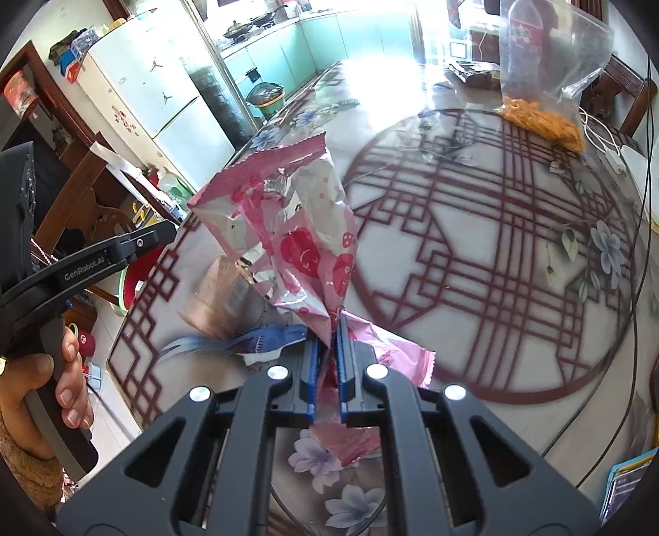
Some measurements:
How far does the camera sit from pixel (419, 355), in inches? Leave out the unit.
4.5
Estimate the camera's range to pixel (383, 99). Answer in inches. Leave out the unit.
15.6
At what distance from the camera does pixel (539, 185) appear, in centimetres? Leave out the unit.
23.2
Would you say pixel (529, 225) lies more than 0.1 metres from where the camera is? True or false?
True.
